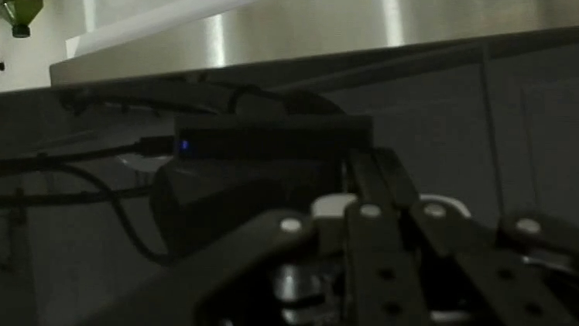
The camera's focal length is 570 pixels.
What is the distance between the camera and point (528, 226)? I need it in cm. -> about 12.2 centimetres
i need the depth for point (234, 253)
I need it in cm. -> about 11.1 centimetres
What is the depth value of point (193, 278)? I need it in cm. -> about 10.3 centimetres
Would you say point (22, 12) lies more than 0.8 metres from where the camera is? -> yep
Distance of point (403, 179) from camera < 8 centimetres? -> nope
